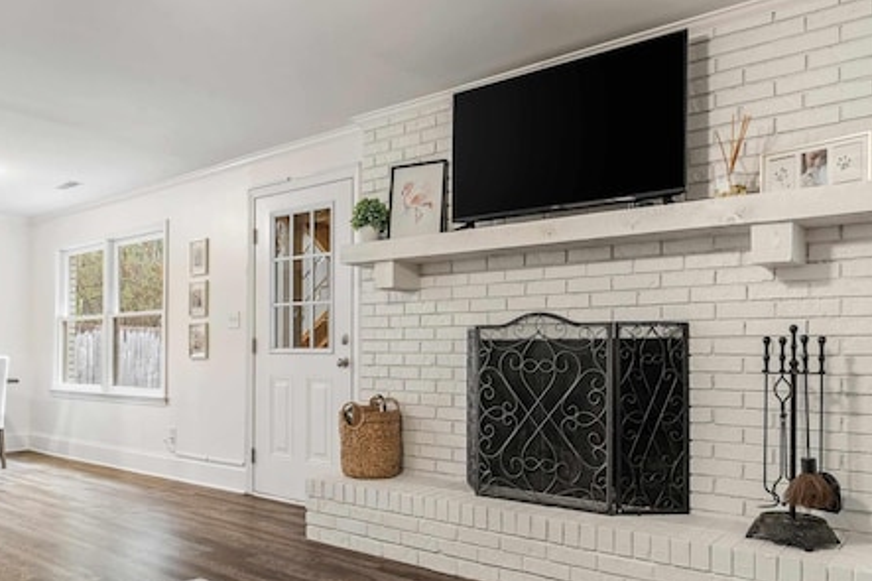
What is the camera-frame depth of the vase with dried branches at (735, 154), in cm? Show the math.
Edges: (736, 114), (730, 195)
True size across the line of sight ≈ 33.5 cm
Size in pixels = √((736 - 730)² + (195 - 114)²) = 81 px
Focal length ≈ 730 px
Depth = focal length · true size / size in pixels = 730 · 33.5 / 81 = 301.9 cm
